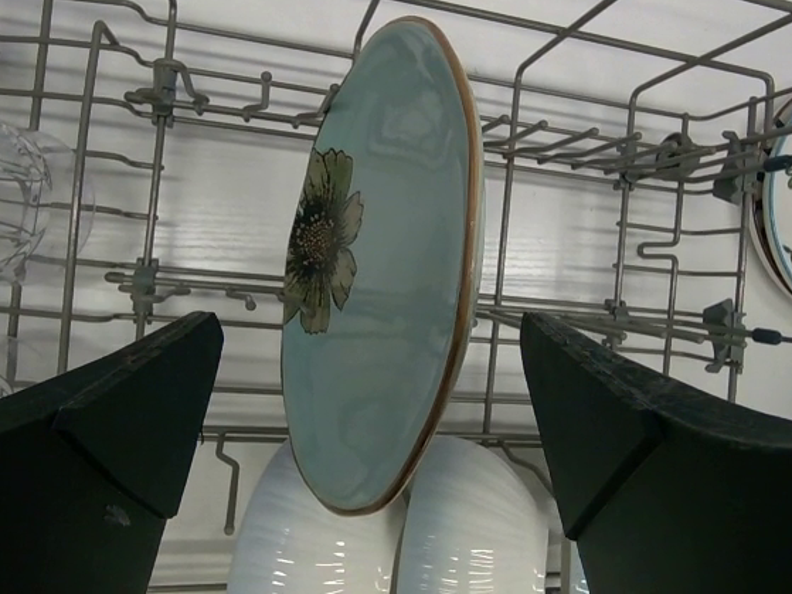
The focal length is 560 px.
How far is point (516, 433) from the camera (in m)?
0.379
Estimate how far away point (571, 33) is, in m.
0.302
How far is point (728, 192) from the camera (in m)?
0.357
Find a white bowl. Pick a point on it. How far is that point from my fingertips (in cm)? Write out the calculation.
Where the fingertips would meet: at (367, 322), depth ≈ 14.9 cm
White bowl: at (295, 547), depth ≈ 24.3 cm
Forward = object depth - fingertip depth = 24.3 - 14.9 = 9.4 cm
Right of the fingertips ≈ -3.6 cm
Down from the fingertips ≈ 11.0 cm
Distance = sqrt(forward^2 + right^2 + down^2) = sqrt(9.4^2 + (-3.6)^2 + 11.0^2) = 14.9 cm
